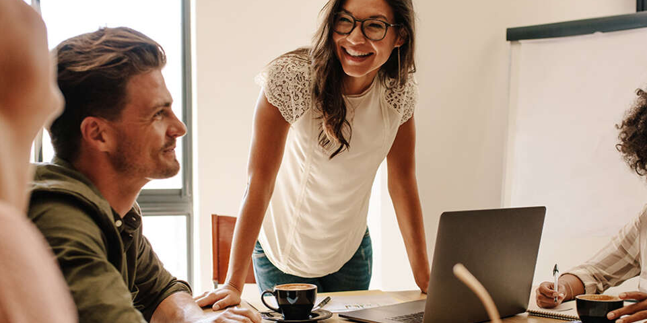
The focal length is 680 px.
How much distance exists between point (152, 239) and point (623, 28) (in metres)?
2.82

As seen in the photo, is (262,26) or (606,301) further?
(262,26)

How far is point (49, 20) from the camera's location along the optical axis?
3.92 m

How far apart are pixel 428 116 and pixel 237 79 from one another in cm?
112

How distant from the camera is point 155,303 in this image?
1473 millimetres

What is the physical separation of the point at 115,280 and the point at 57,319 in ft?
1.90

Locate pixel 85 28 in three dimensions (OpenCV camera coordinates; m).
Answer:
(-1.37, -0.77, 3.96)

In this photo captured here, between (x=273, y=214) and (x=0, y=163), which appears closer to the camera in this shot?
(x=0, y=163)

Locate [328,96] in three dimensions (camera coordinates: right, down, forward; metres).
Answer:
(0.02, -0.18, 1.93)

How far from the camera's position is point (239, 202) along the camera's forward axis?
3.79 meters

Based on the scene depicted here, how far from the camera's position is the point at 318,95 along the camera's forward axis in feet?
6.28

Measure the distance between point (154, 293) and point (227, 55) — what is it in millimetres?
2458

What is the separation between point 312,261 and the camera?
2.05m

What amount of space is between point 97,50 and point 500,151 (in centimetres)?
254

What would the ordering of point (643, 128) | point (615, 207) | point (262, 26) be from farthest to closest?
point (262, 26) → point (615, 207) → point (643, 128)

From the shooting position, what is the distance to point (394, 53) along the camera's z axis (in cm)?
207

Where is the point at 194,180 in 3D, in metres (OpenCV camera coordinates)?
(-0.75, 0.11, 3.99)

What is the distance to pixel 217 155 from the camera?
12.5ft

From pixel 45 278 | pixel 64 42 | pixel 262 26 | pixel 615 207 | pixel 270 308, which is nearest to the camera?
pixel 45 278

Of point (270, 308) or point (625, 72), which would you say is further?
point (625, 72)

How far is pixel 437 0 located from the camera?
130 inches

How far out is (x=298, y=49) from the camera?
6.71ft

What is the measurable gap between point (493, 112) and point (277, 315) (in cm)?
215
